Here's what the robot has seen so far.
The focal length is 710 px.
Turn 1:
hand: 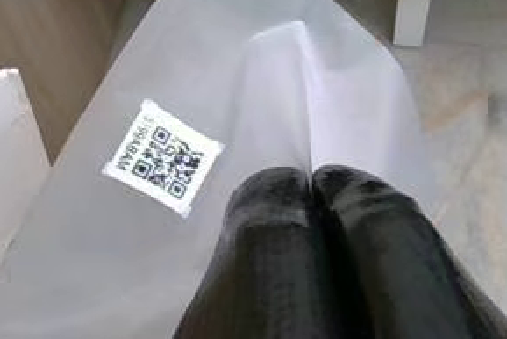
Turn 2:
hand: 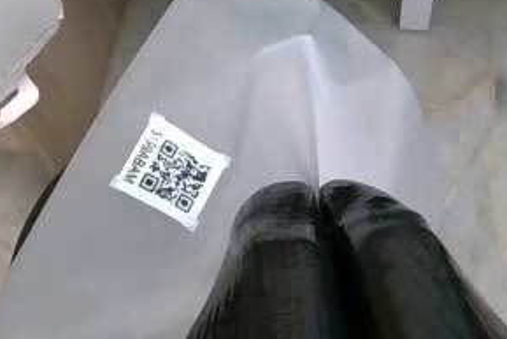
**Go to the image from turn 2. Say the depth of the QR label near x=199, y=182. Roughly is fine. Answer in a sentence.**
The distance between the camera and the QR label near x=199, y=182 comes out to 13 cm.

